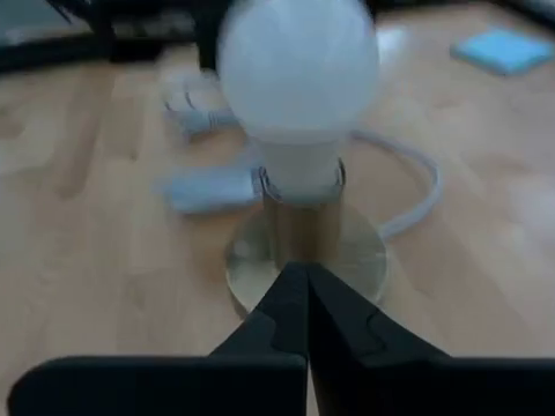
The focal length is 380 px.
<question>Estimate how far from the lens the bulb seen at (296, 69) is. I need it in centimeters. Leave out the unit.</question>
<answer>12.2</answer>
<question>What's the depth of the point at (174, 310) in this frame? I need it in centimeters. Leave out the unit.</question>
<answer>22.1</answer>
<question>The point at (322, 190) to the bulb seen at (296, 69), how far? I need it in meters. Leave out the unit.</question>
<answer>0.069</answer>
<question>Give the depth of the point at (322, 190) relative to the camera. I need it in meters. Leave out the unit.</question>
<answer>0.178</answer>
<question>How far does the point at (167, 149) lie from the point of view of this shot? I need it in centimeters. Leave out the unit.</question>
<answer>33.7</answer>
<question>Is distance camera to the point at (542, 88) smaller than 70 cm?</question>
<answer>yes</answer>
